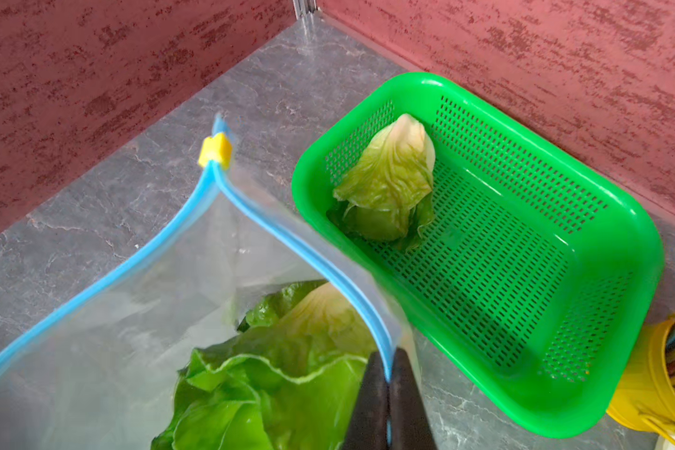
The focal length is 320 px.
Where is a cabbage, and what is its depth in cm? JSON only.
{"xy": [384, 204], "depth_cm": 33.7}
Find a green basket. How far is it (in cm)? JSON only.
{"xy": [526, 286], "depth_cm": 40.6}
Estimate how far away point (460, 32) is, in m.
0.513
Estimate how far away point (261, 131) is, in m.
0.515
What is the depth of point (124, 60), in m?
0.480
